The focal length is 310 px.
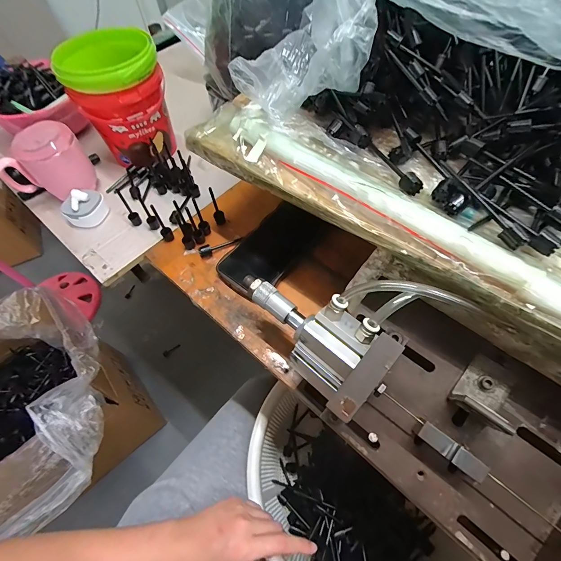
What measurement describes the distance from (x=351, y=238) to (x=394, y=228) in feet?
0.539

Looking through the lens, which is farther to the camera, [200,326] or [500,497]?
[200,326]

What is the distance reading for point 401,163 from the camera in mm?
283

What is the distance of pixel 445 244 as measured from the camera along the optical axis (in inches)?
8.97

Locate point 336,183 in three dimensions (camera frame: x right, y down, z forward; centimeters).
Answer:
(4.8, -8.5, 26.9)

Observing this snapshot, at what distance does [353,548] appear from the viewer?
0.434 metres

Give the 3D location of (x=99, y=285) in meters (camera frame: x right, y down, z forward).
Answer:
(-0.723, 0.021, 1.228)

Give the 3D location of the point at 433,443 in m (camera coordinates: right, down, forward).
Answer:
(0.117, 0.124, 0.236)

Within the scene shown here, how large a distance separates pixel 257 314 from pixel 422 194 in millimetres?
214

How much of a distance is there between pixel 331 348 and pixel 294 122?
0.225 meters

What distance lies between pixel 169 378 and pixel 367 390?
954mm

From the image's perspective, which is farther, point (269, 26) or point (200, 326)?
point (200, 326)

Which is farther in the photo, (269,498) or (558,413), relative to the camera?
(269,498)

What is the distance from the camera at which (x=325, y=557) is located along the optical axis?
422mm

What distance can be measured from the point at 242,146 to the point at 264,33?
18.6cm

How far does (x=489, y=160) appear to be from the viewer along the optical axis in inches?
10.34

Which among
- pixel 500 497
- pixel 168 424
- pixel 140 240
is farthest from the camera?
pixel 168 424

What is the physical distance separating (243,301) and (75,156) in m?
0.331

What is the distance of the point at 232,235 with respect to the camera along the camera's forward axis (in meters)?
0.439

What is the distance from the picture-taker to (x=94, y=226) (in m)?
0.454

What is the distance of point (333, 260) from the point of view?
41.1cm

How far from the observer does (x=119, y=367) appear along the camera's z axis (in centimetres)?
90.0

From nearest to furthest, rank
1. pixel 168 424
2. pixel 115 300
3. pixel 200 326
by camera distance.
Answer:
1. pixel 168 424
2. pixel 200 326
3. pixel 115 300
